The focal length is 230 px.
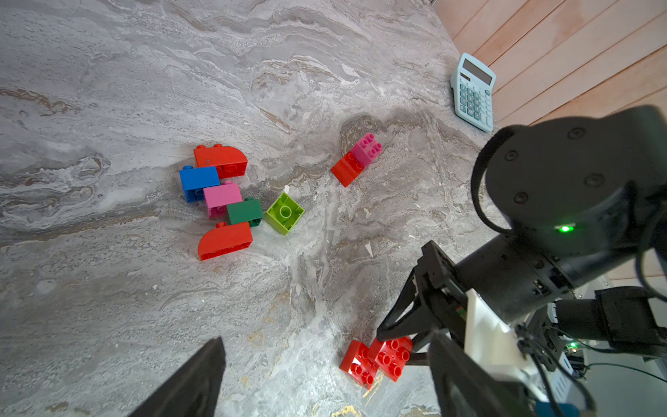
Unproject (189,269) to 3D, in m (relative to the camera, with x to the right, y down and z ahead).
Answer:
(-0.130, 0.050, 0.221)

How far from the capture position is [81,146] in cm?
21.5

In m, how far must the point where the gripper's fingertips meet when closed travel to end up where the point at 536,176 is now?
0.140

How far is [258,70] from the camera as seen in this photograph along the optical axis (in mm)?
325

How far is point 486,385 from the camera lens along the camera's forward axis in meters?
0.066

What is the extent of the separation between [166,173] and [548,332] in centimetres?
62.1

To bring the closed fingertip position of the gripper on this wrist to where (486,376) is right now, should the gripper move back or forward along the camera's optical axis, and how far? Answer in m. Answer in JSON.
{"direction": "back", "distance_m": 0.026}

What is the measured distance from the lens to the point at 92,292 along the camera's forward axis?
0.188 metres

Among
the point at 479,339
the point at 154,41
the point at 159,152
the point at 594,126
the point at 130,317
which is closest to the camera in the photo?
the point at 594,126

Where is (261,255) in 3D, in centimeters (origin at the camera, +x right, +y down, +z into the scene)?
(-7.1, 4.3, 25.2)

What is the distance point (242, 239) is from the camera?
218mm

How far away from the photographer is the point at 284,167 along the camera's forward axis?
11.66 inches

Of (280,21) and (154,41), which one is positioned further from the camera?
(280,21)

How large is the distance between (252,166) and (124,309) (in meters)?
0.172

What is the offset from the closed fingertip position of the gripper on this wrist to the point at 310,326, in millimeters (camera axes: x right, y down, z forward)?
(-18, 63, 156)

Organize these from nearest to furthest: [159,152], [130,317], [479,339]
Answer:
[479,339] < [130,317] < [159,152]

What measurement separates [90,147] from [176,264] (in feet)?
0.429

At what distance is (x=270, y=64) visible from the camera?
33.7 centimetres

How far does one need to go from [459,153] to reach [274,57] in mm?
383

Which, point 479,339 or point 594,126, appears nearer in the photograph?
point 594,126

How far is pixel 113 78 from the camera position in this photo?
0.244m

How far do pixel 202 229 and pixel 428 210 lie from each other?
0.328 m

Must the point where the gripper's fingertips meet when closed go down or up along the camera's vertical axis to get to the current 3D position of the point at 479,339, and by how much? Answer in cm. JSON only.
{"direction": "down", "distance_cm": 3.0}

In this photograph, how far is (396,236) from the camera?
0.339 m

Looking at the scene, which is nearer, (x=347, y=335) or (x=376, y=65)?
(x=347, y=335)

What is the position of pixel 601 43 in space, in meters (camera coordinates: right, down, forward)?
(0.561, -0.325, 0.478)

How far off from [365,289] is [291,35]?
0.378m
